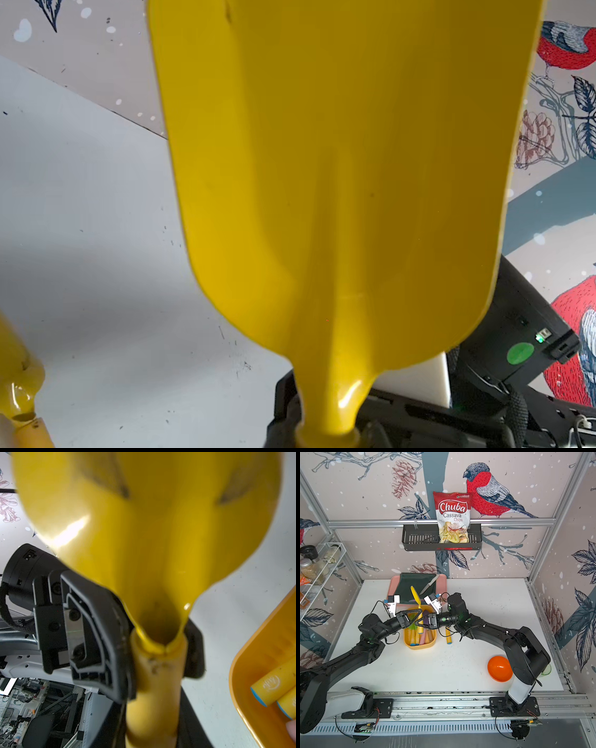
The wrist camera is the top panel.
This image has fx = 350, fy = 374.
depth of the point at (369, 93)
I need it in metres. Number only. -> 0.067
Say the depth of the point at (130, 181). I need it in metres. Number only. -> 0.540
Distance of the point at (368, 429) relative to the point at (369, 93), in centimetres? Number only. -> 7.4
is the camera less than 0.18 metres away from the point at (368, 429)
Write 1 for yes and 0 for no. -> 1
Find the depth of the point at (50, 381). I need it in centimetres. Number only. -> 29.9
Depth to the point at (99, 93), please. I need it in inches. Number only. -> 23.6
